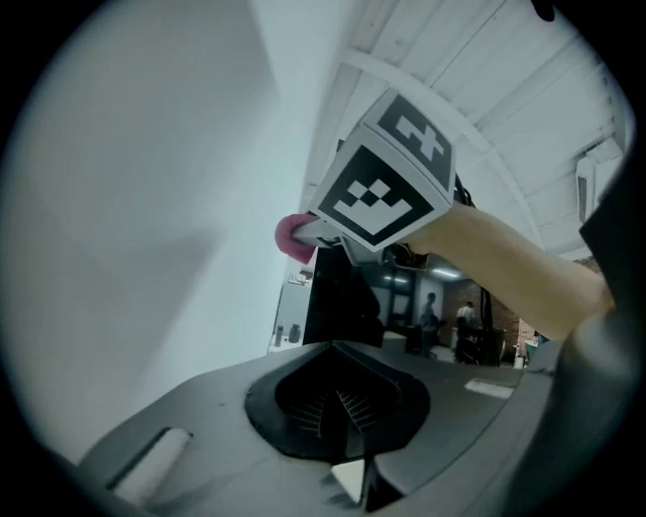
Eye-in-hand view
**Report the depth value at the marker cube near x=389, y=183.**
About 8.2 centimeters.

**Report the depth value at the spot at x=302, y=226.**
About 19.7 centimeters.

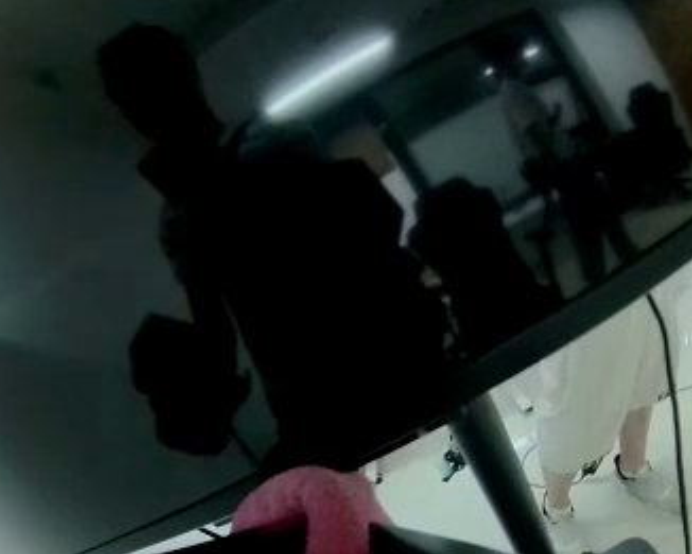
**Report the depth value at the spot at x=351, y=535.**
About 7.1 centimeters.

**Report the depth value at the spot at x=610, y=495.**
About 70.4 centimeters.

